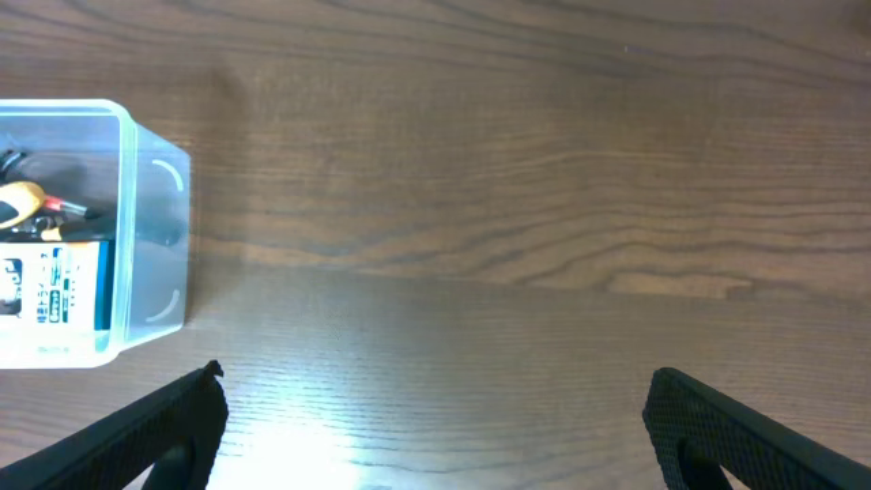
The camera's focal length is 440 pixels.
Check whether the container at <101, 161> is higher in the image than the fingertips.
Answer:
yes
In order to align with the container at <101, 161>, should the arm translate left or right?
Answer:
left
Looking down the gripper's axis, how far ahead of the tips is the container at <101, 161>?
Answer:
~31.7 cm
